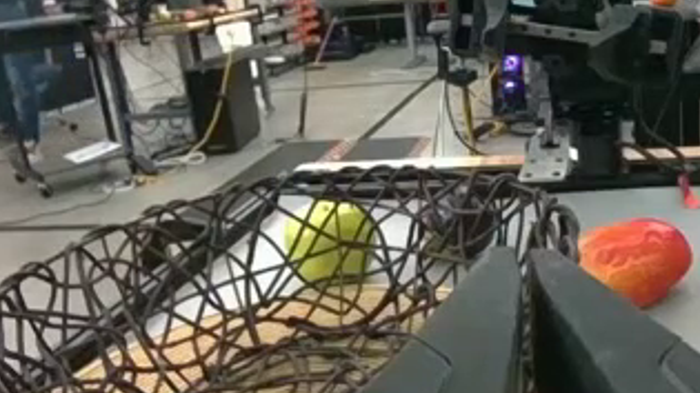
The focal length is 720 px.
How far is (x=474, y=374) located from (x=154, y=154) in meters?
3.864

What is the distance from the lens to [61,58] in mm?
3976

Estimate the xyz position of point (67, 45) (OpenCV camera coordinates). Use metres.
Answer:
(-1.456, -0.800, 3.982)

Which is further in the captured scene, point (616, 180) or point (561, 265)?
point (616, 180)

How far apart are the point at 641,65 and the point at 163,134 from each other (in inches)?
148.30

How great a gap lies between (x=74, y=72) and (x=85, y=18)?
31.9 cm

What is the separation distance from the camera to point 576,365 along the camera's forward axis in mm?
75

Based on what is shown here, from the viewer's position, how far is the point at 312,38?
182.89 inches

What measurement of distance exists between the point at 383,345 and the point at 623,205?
230 millimetres

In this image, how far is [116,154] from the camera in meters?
3.711

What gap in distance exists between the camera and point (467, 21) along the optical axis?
53.3 cm

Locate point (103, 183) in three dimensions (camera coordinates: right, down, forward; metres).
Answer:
(-1.149, -0.071, 3.627)

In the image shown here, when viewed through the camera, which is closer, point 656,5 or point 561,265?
point 561,265

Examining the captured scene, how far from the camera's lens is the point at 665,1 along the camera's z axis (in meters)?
0.517

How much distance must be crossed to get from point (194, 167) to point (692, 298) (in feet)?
10.800

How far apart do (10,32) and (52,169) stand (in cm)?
71.5

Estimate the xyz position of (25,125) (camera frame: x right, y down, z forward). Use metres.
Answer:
(-1.630, -0.372, 3.932)

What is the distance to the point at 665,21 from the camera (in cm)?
50.4

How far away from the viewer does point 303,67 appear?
4.579 metres

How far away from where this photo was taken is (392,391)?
65mm
